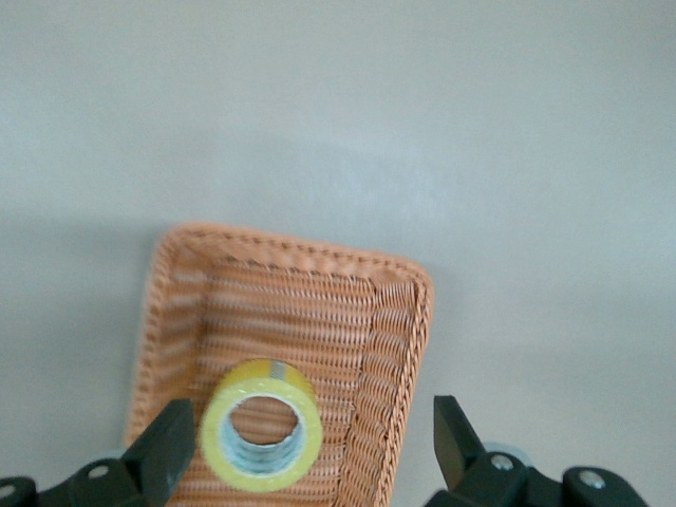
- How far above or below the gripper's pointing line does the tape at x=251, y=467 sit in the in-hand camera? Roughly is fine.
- Down: 17 cm.
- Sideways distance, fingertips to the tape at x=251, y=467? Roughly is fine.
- Left: 7 cm.
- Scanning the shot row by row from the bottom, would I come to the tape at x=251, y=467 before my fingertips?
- Yes.
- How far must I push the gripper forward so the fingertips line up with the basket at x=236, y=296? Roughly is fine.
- Approx. 24 cm.
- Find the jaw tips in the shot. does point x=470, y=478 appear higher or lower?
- Lower.
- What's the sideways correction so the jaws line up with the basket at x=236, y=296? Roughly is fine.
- Left: 9 cm.
